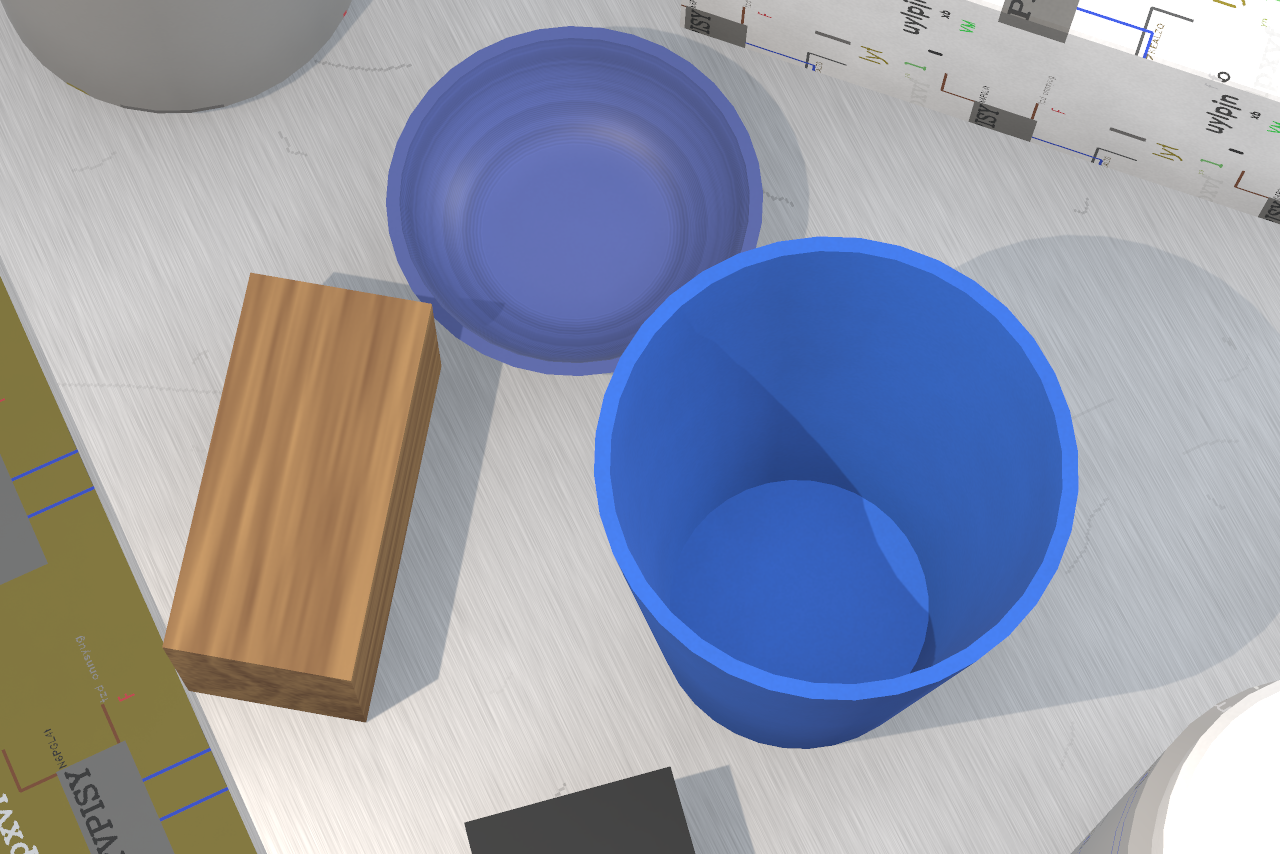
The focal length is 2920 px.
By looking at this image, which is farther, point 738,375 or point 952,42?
point 952,42

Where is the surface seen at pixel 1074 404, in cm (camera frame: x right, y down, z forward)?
(9.9, -0.5, 66.4)

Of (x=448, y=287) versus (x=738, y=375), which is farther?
(x=448, y=287)

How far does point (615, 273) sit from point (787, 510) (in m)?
0.07

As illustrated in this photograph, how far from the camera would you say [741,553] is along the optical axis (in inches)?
25.50

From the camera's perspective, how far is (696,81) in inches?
26.02

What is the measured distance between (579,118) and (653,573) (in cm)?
12.2

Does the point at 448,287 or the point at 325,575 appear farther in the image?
the point at 448,287

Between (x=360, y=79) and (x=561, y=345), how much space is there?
0.09 meters

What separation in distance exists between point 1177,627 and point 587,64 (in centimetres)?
18.4

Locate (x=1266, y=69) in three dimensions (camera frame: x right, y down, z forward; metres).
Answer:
(0.134, -0.076, 0.624)

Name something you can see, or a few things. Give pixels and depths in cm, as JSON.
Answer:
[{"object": "block", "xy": [305, 498], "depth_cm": 61.2}, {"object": "cup", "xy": [832, 483], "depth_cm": 65.2}]

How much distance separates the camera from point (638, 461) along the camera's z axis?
57.8 centimetres

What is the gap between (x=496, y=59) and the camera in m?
0.66

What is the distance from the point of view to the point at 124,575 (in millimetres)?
1504

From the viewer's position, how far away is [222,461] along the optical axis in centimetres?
61.4

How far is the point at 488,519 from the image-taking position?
0.65 m

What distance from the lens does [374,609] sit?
618mm
